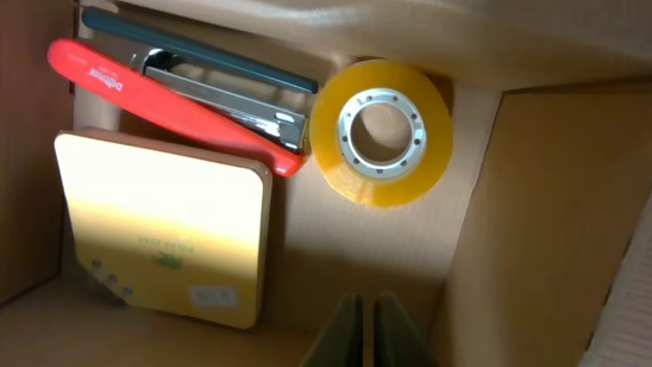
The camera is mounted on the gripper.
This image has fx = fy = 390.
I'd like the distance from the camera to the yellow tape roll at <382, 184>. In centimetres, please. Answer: It's 15.3cm away.
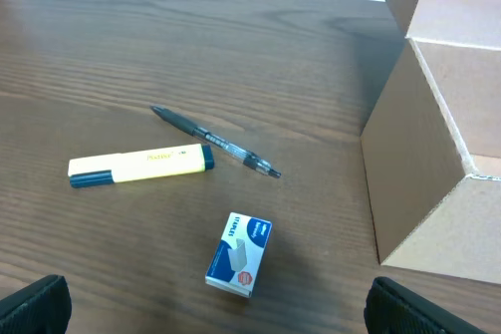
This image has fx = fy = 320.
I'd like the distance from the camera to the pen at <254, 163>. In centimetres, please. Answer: It's 27.7cm away.
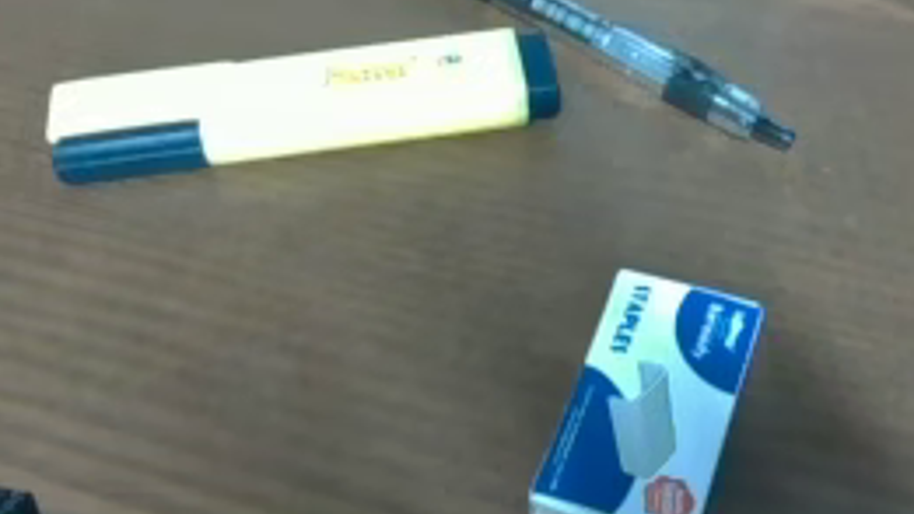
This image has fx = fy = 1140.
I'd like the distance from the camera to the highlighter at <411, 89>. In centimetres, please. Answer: It's 26.6cm away.
